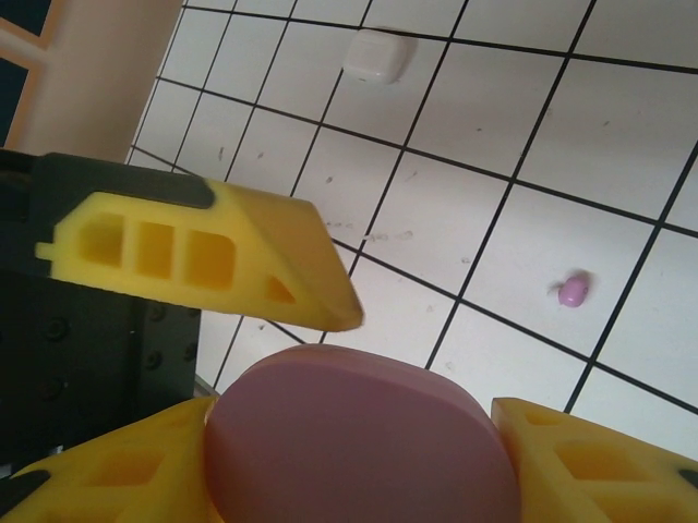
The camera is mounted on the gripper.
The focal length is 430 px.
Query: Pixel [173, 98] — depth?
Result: 56.0 centimetres
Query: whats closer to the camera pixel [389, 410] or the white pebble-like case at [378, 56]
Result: Pixel [389, 410]
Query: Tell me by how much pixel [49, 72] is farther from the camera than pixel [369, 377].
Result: 47.8 centimetres
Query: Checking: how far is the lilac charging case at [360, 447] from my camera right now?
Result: 7.5 centimetres
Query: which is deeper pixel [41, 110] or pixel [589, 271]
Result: Pixel [41, 110]
